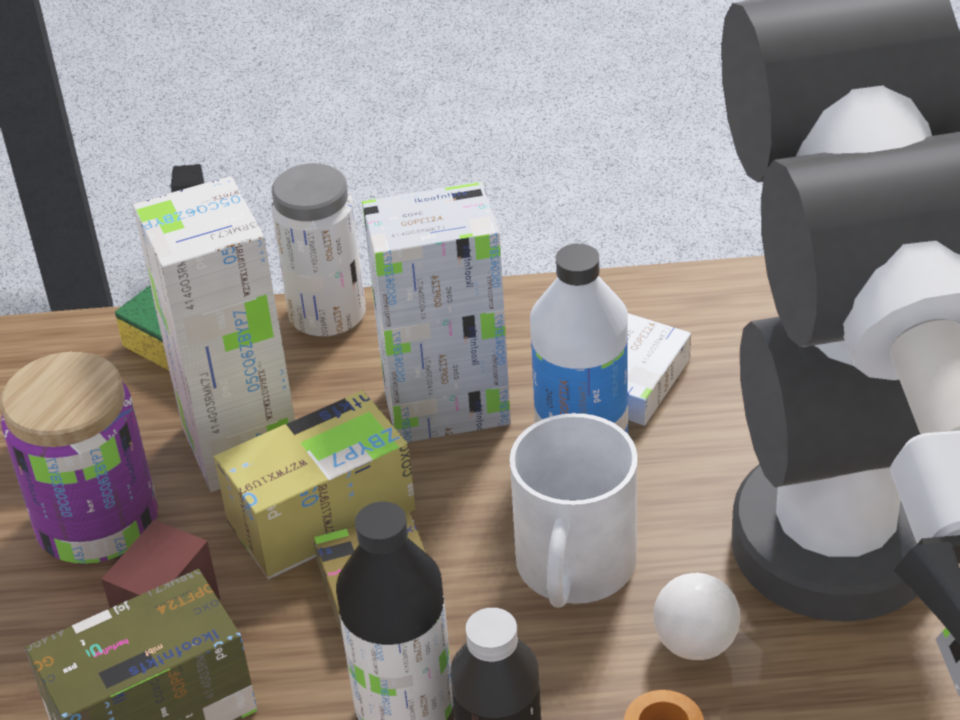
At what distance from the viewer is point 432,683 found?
116.0 cm

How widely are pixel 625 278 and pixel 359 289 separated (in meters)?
0.220

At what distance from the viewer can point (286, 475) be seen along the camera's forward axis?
1290mm

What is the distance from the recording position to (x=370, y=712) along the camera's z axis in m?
1.176

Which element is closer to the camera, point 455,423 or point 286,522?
point 286,522

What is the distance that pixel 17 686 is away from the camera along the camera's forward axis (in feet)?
4.115

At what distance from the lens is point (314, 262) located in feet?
4.725

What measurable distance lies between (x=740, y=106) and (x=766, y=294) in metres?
0.392

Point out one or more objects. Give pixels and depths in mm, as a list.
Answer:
- box (215, 317): 1277 mm
- mug (574, 532): 1233 mm

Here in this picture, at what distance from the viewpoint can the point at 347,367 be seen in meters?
1.471

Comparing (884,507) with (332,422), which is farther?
(332,422)

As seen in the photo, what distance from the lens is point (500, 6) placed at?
3537 millimetres

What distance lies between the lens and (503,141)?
321.7 cm

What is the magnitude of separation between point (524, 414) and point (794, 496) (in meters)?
0.256

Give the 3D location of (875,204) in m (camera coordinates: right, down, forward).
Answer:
(0.217, -0.085, 1.026)

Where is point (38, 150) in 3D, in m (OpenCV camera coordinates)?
(-0.637, -0.302, 2.701)

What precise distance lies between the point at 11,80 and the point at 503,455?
1475 mm

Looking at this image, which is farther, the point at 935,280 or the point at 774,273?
the point at 774,273
